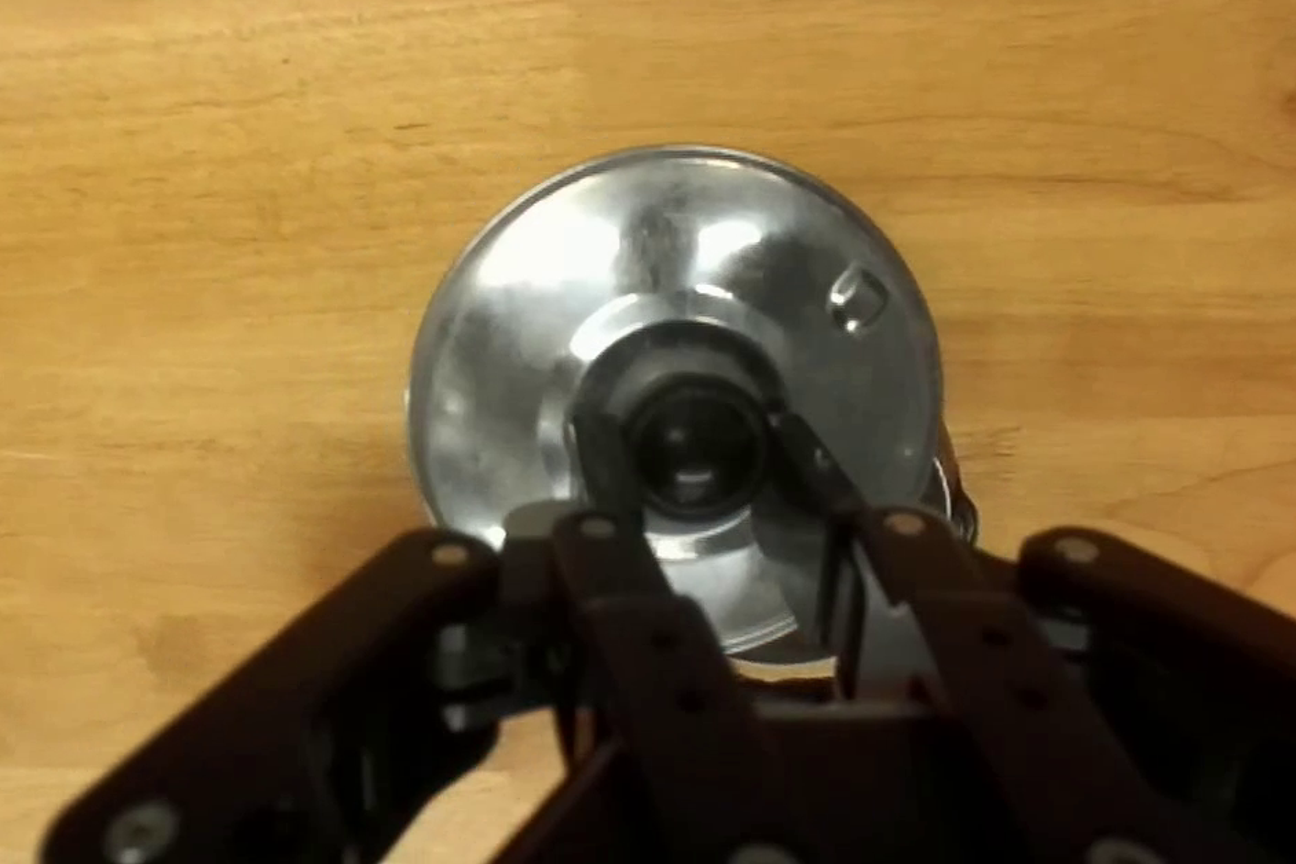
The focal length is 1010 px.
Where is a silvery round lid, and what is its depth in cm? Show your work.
Location: (681, 237)
Edge pixels: (413, 362), (928, 310)
Size in the image = sqrt((928 - 413)**2 + (362 - 310)**2) = 518 px
Real size ~ 9.0 cm
Distance from the camera = focal length * real size / size in the image = 1010 * 9.0 / 518 = 17.5 cm
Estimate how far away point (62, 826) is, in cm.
7.9
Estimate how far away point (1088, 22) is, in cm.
32.3
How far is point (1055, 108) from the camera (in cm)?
33.2
